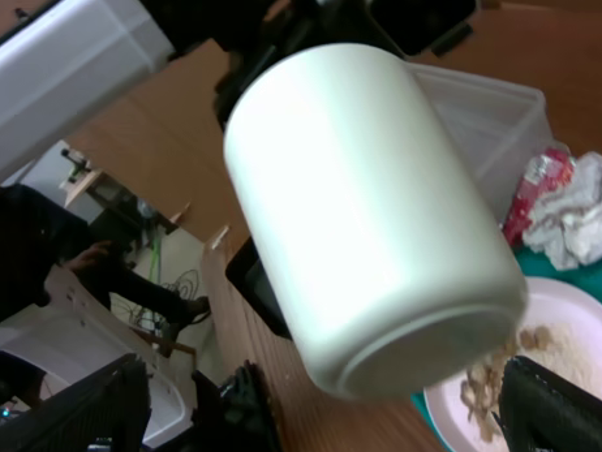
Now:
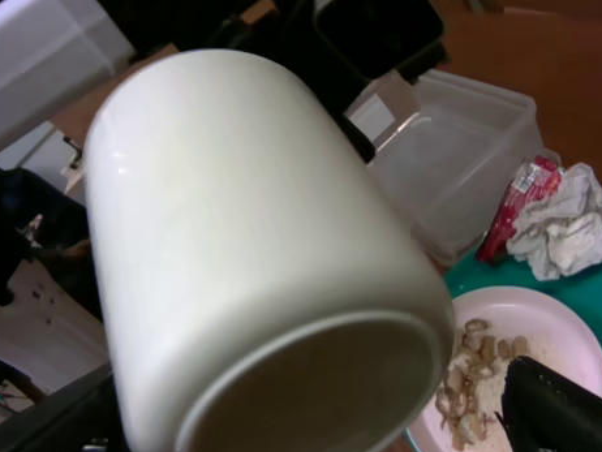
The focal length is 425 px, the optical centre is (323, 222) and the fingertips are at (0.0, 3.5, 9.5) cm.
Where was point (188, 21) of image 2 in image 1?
[221, 19]
